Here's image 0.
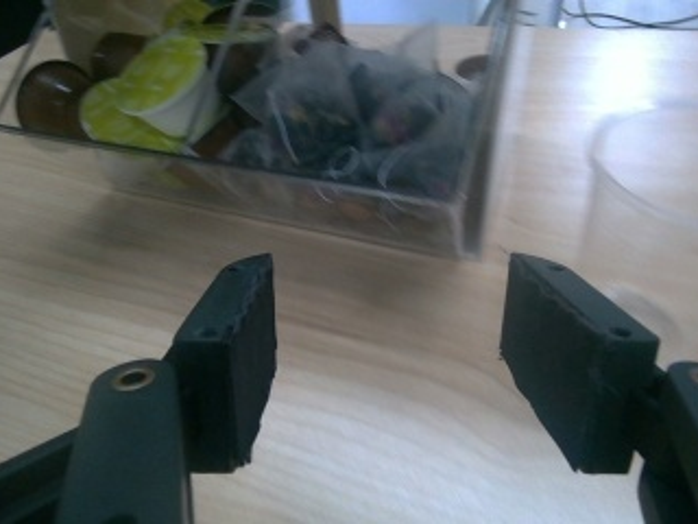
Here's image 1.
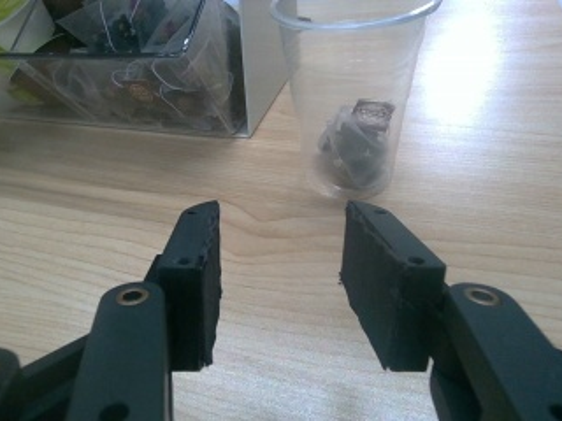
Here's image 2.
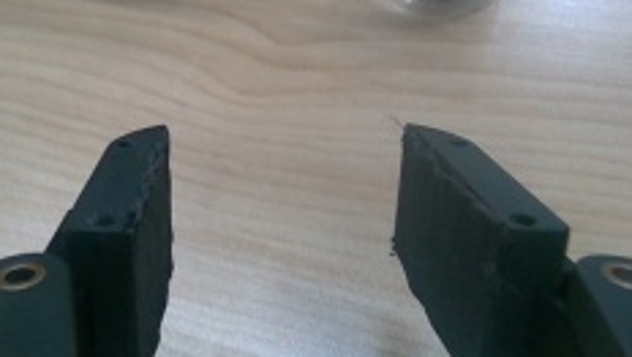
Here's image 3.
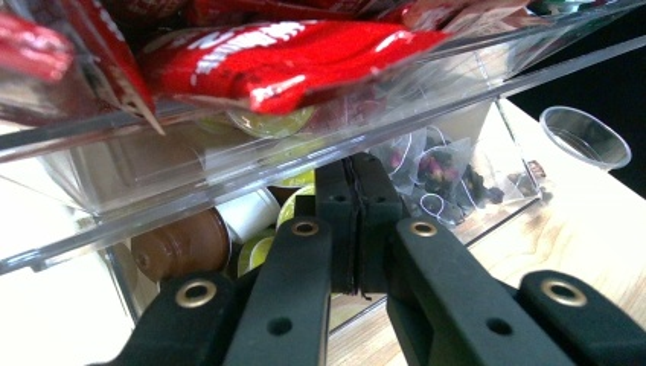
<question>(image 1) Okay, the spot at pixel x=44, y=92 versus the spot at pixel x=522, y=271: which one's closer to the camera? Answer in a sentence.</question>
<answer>Weighing the spot at pixel x=44, y=92 against the spot at pixel x=522, y=271 for camera distance, the nearer is the spot at pixel x=522, y=271.</answer>
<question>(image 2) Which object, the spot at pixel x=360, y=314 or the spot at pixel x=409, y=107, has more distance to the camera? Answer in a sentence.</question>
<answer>In terms of distance to the camera, between the spot at pixel x=360, y=314 and the spot at pixel x=409, y=107 the larger belongs to the spot at pixel x=409, y=107.</answer>
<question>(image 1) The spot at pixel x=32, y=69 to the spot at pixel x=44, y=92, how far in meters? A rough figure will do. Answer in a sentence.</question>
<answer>The direct distance between the spot at pixel x=32, y=69 and the spot at pixel x=44, y=92 works out to 0.03 m.</answer>
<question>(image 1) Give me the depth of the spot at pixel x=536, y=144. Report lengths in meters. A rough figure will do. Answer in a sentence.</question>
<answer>The photo places the spot at pixel x=536, y=144 at a depth of 0.23 m.</answer>
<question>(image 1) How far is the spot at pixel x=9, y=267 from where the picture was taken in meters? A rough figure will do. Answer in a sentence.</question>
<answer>Looking through the camera, the spot at pixel x=9, y=267 is about 0.20 m away.</answer>
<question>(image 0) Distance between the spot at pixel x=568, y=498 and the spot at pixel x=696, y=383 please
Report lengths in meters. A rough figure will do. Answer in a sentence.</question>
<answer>From the spot at pixel x=568, y=498 to the spot at pixel x=696, y=383 it is 0.13 m.</answer>
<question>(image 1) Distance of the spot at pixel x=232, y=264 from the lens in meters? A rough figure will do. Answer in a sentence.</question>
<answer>From where the picture was taken, the spot at pixel x=232, y=264 is about 0.18 m away.</answer>
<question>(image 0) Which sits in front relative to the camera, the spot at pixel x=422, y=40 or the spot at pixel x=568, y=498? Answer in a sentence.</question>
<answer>The spot at pixel x=422, y=40 and the spot at pixel x=568, y=498 differ in depth, and the closer of them is the spot at pixel x=568, y=498.</answer>
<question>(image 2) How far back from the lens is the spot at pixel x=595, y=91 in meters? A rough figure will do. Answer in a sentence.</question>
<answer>The spot at pixel x=595, y=91 lies at roughly 0.17 m from the camera.</answer>
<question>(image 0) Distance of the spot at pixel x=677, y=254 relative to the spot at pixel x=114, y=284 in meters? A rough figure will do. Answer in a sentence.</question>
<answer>The spot at pixel x=677, y=254 lies at a distance from the spot at pixel x=114, y=284 of about 0.27 m.</answer>
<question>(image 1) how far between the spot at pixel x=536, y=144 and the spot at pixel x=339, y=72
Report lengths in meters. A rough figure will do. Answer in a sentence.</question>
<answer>The straight-line distance between the spot at pixel x=536, y=144 and the spot at pixel x=339, y=72 is 0.14 m.</answer>
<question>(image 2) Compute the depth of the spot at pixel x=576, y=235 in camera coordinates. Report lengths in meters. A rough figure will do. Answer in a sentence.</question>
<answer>From where the picture was taken, the spot at pixel x=576, y=235 is about 0.14 m away.</answer>
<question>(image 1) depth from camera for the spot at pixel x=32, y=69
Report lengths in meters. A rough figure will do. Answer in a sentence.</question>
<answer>From the lens, the spot at pixel x=32, y=69 is about 0.23 m away.</answer>
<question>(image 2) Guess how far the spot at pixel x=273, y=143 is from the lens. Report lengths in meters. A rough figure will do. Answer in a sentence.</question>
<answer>From where the picture was taken, the spot at pixel x=273, y=143 is about 0.16 m away.</answer>
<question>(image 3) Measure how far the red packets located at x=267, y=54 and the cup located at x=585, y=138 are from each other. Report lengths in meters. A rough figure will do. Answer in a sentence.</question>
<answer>As the crow flies, the red packets located at x=267, y=54 to the cup located at x=585, y=138 is 0.34 m.</answer>
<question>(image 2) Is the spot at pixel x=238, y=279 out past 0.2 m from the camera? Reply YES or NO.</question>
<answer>NO</answer>
